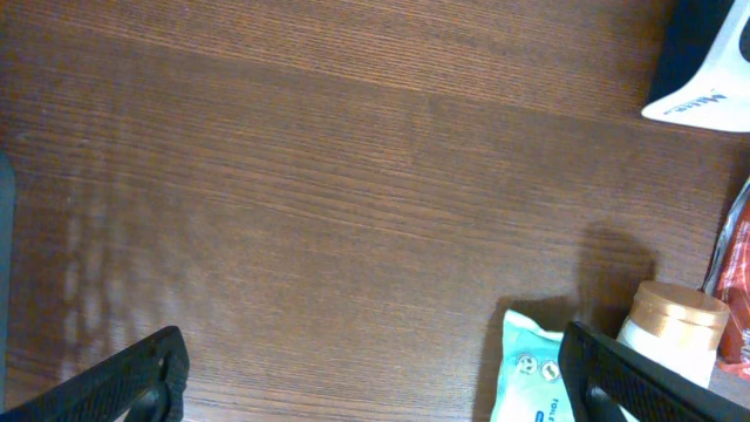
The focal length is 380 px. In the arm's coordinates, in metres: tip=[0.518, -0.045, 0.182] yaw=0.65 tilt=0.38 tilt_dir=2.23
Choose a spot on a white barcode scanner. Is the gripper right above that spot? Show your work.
White barcode scanner: at (699, 95)
Spot straight below the gripper: (375, 236)
Offset right in the image: about 0.192 m
Offset up in the image: about 0.094 m
Image right, in the arm's axes = (cos(yaw), sin(yaw)) = (cos(0.65), sin(0.65)) = (0.796, 0.605)
Image up, in the arm's axes = (-sin(yaw), cos(yaw)) = (-0.605, 0.796)
Move = offset right * image right + offset up * image up = 0.192 * (0.796, 0.605) + 0.094 * (-0.605, 0.796) = (0.096, 0.191) m
New position = tip + move = (0.518, -0.045) + (0.096, 0.191) = (0.614, 0.146) m
Length of the move = sqrt(0.096^2 + 0.191^2) = 0.214 m
Lined up (within 0.02 m)? 0.214 >= 0.02, so no
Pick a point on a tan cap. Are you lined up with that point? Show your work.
Tan cap: at (675, 311)
Spot straight below the gripper: (375, 236)
Offset right in the image: about 0.192 m
Offset up in the image: about -0.039 m
Image right, in the arm's axes = (cos(yaw), sin(yaw)) = (cos(0.65), sin(0.65)) = (0.796, 0.605)
Image up, in the arm's axes = (-sin(yaw), cos(yaw)) = (-0.605, 0.796)
Move = offset right * image right + offset up * image up = 0.192 * (0.796, 0.605) + (-0.039) * (-0.605, 0.796) = (0.176, 0.085) m
New position = tip + move = (0.518, -0.045) + (0.176, 0.085) = (0.694, 0.040) m
Length of the move = sqrt(0.176^2 + 0.085^2) = 0.195 m
Lined up (within 0.02 m)? 0.195 >= 0.02, so no
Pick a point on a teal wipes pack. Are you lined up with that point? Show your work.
Teal wipes pack: at (532, 394)
Spot straight below the gripper: (375, 236)
Offset right in the image: about 0.110 m
Offset up in the image: about -0.105 m
Image right, in the arm's axes = (cos(yaw), sin(yaw)) = (cos(0.65), sin(0.65)) = (0.796, 0.605)
Image up, in the arm's axes = (-sin(yaw), cos(yaw)) = (-0.605, 0.796)
Move = offset right * image right + offset up * image up = 0.110 * (0.796, 0.605) + (-0.105) * (-0.605, 0.796) = (0.151, -0.017) m
New position = tip + move = (0.518, -0.045) + (0.151, -0.017) = (0.669, -0.062) m
Length of the move = sqrt(0.151^2 + (-0.017)^2) = 0.152 m
Lined up (within 0.02 m)? 0.152 >= 0.02, so no
